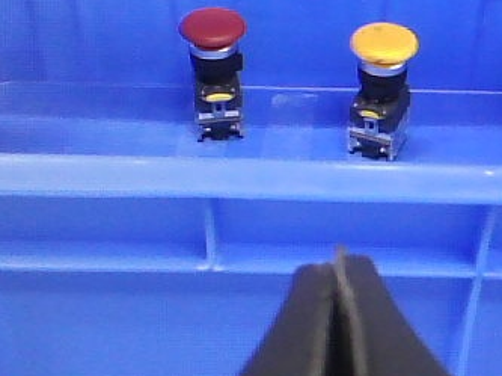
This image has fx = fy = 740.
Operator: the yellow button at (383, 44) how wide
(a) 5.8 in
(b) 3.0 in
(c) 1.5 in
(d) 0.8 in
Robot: c
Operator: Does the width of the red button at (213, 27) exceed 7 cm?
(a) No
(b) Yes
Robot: a
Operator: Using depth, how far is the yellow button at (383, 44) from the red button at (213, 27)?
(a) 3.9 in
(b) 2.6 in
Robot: a
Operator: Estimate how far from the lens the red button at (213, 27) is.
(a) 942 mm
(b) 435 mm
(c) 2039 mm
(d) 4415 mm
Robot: b
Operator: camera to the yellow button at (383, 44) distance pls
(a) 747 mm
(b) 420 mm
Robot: b
